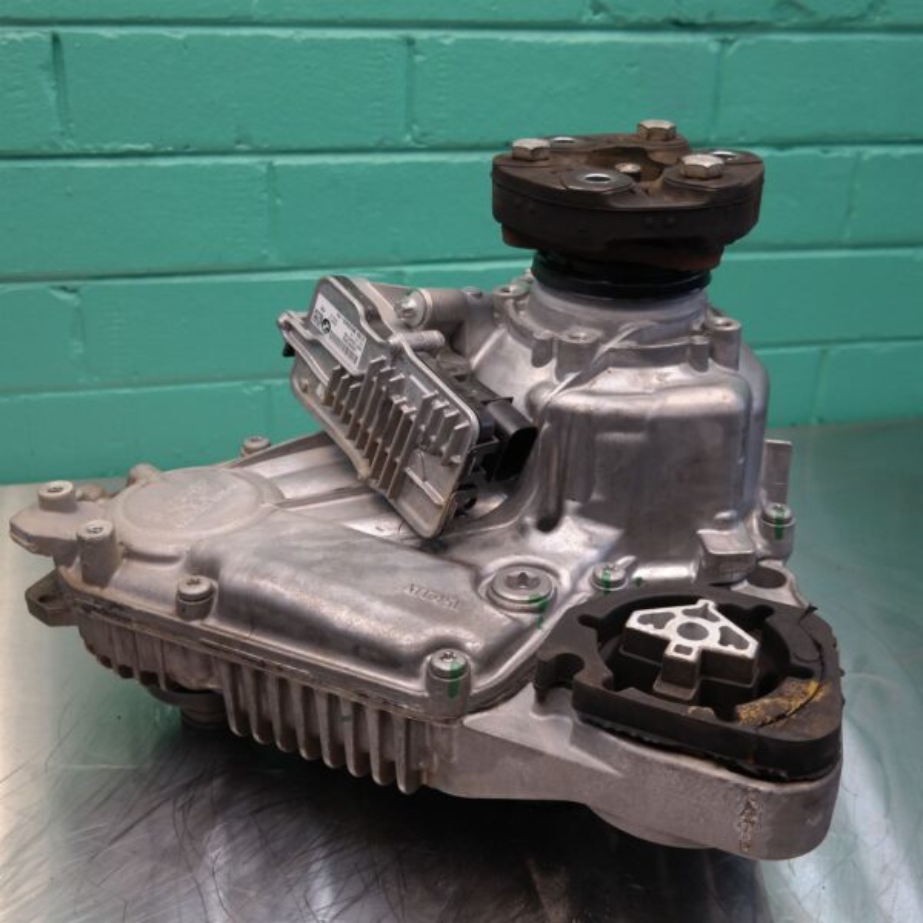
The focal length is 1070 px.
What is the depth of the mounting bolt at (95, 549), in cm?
51.9
